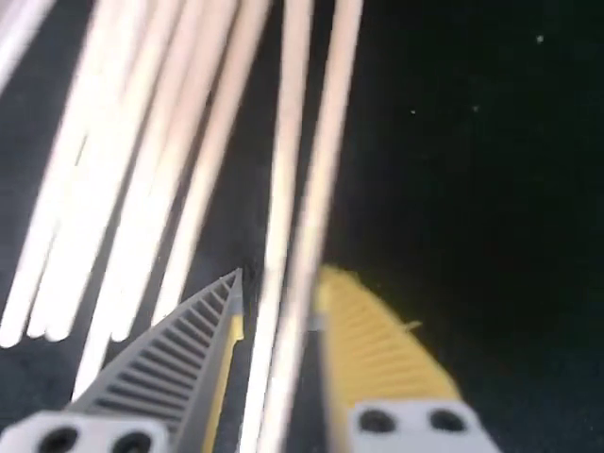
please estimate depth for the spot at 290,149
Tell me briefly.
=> The estimated depth of the spot at 290,149 from the camera is 11.8 cm.
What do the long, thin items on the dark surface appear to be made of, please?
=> They appear to be made of light-coloured wood.
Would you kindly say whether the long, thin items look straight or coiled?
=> Straight
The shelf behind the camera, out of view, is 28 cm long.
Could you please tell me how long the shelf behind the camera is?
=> 28 cm
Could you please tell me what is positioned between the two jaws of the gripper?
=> Two thin, pale sticks are between the gripper's jaws.
